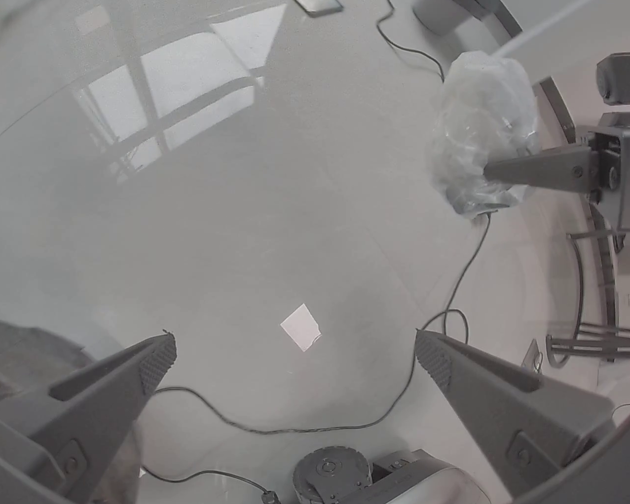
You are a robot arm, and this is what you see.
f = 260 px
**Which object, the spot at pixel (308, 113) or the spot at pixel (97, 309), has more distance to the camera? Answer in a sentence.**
That would be the spot at pixel (308, 113).

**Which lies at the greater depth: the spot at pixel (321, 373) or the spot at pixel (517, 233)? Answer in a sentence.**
The farther one is the spot at pixel (517, 233).

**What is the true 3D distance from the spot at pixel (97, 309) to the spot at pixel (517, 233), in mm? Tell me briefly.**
Straight line: 1153 mm.

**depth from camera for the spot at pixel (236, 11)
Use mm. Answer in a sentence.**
The camera is 400 mm from the spot at pixel (236, 11).

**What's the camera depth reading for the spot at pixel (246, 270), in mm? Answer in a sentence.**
It's roughly 422 mm from the lens.

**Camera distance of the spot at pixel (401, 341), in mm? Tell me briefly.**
Estimated at 553 mm.

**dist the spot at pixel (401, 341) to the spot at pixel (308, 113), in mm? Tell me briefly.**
About 527 mm, straight-line.

